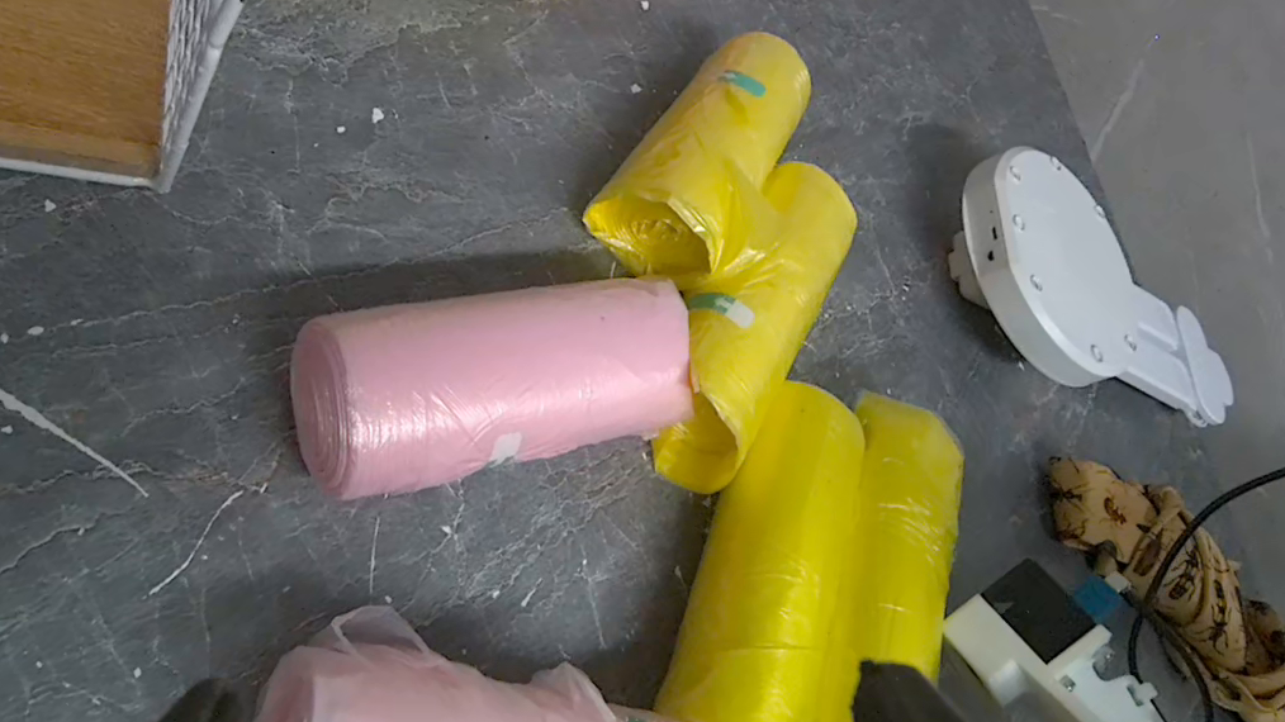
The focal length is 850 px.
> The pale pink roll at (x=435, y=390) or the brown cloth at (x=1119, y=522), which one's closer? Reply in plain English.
Depth-wise, of the brown cloth at (x=1119, y=522) and the pale pink roll at (x=435, y=390), the nearer is the pale pink roll.
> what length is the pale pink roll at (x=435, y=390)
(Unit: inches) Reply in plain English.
Judging from the image, the pale pink roll at (x=435, y=390) is about 5.2 inches long.
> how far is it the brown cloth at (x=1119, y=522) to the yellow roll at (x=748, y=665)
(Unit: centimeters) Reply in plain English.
Going straight from the brown cloth at (x=1119, y=522) to the yellow roll at (x=748, y=665) covers 31.6 centimeters.
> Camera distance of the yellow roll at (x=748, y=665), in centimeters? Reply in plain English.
The camera is separated from the yellow roll at (x=748, y=665) by 26.8 centimeters.
